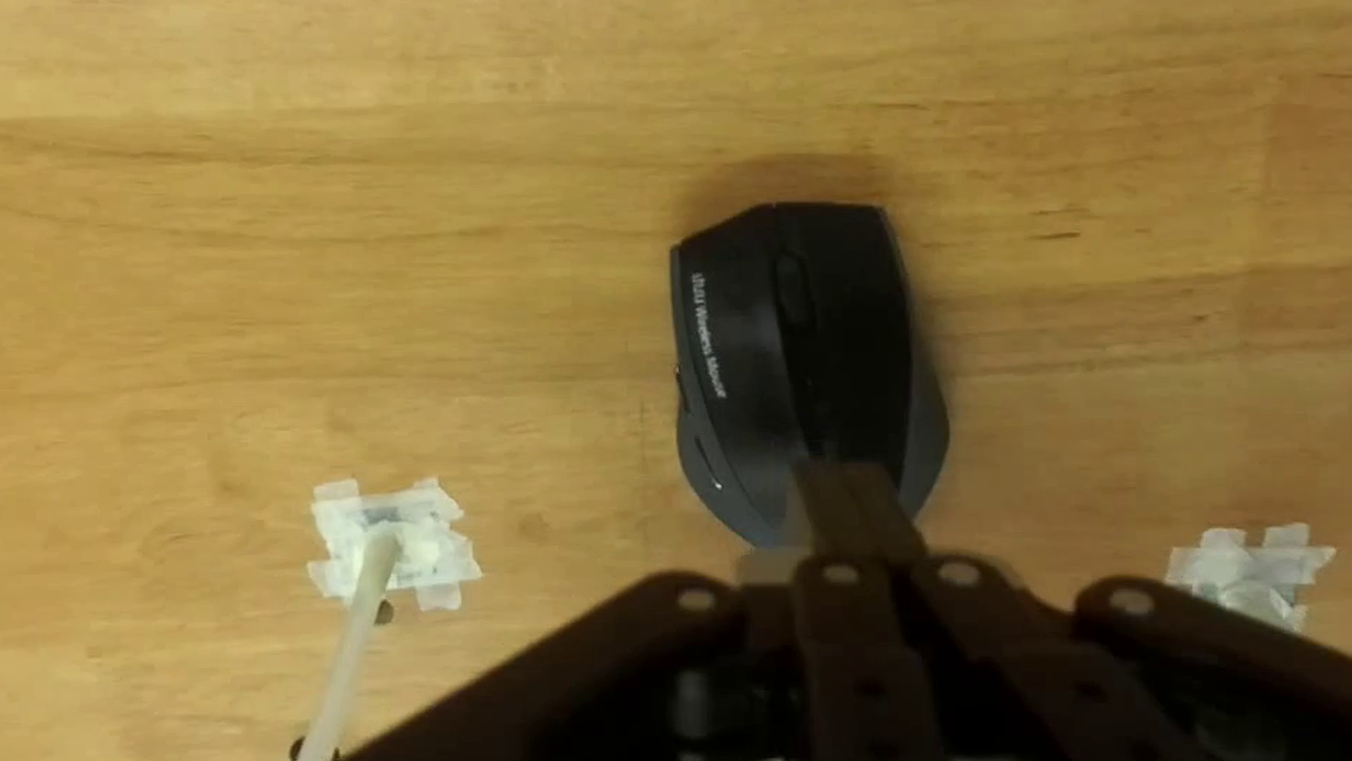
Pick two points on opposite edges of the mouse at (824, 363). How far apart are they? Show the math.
Physical span ≈ 6.1 cm
Edges: (679, 397), (918, 342)
Apparent span = sqrt((918 - 679)^2 + (397 - 342)^2) = 245 px
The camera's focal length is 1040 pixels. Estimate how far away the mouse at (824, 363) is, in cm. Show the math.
Distance = focal length * physical span / apparent span = 1040 * 6.1 / 245 = 25.9 cm
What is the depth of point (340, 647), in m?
0.27
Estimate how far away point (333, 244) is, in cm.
26.5
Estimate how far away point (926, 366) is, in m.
0.27
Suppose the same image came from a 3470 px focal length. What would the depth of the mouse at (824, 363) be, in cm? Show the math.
Distance = focal length * physical span / apparent span = 3470 * 6.1 / 245 = 86.4 cm
